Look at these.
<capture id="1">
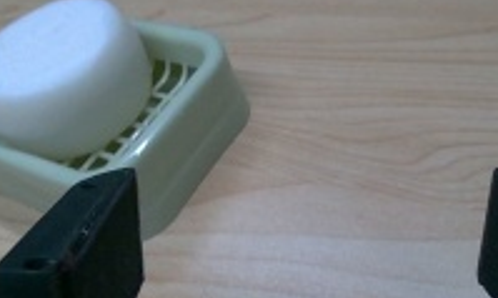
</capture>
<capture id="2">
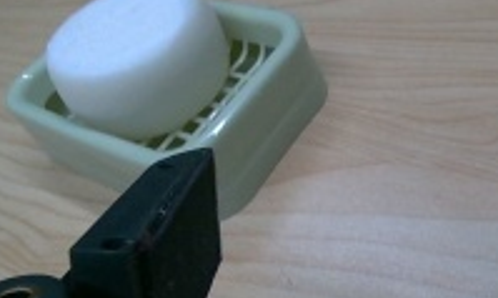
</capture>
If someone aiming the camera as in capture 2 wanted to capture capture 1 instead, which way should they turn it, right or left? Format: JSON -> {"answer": "right"}
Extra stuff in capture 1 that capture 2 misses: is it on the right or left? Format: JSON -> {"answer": "right"}
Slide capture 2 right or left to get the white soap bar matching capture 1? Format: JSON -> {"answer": "left"}
